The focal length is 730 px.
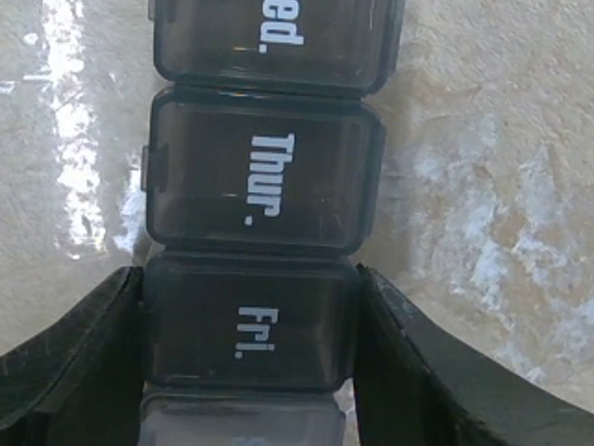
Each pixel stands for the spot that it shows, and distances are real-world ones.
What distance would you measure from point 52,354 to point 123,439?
2.5 centimetres

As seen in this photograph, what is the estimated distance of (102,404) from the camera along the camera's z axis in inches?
3.88

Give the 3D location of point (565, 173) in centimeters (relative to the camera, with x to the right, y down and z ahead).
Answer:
(5.4, -1.0, 15.0)

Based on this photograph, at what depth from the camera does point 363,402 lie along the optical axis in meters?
0.134

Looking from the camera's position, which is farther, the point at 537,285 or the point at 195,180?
the point at 537,285

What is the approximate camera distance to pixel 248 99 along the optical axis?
119 mm

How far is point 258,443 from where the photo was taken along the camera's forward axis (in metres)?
0.140

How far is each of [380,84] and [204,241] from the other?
0.040 metres

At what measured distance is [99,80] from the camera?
0.139 meters

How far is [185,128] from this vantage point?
0.118 m

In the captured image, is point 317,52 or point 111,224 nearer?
point 317,52

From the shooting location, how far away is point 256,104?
0.118 m

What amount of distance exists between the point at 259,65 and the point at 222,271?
3.6 cm

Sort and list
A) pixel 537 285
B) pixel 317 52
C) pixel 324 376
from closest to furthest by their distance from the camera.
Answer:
1. pixel 317 52
2. pixel 324 376
3. pixel 537 285

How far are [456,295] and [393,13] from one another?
67 mm

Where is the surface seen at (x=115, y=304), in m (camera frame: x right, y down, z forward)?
(-0.030, 0.013, 0.117)

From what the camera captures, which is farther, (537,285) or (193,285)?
(537,285)

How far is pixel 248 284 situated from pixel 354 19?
0.048m

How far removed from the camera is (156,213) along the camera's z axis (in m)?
0.122

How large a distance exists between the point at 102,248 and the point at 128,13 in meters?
0.049

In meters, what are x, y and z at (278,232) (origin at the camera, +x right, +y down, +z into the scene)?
(-0.003, 0.002, 0.125)

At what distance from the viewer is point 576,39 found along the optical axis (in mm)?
141

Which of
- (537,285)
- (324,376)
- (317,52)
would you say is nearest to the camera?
(317,52)
